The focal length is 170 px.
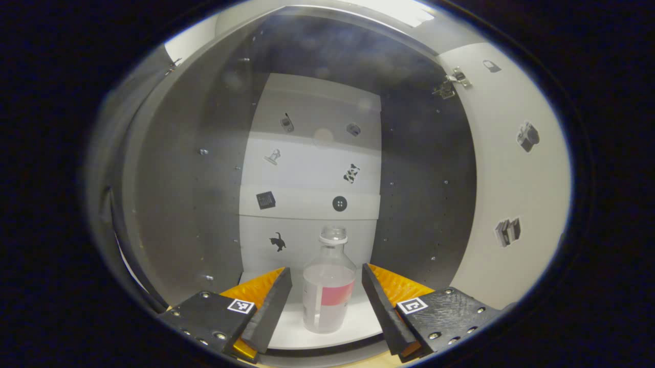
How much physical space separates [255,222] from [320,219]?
0.156m

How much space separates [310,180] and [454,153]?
1.037ft

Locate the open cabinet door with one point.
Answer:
(506,179)

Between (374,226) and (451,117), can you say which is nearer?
(451,117)

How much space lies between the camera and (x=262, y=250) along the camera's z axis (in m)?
0.348

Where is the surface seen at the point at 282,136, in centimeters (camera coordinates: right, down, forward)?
(-10.3, -13.3, 35.9)

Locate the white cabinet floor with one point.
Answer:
(358, 324)

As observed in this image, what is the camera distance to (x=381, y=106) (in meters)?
0.437

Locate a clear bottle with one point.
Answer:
(327, 286)

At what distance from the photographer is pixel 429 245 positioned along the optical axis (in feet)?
0.845

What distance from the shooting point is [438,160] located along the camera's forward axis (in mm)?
260

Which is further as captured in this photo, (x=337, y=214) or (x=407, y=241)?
(x=337, y=214)

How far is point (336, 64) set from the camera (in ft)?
1.032

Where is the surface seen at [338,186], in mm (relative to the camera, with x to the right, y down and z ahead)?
(30, 1, 405)

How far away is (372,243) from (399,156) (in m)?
0.281

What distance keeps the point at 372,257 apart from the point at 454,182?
1.075 feet

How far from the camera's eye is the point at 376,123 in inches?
17.23

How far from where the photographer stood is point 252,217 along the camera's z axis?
0.341m

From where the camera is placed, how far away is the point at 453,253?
198 millimetres
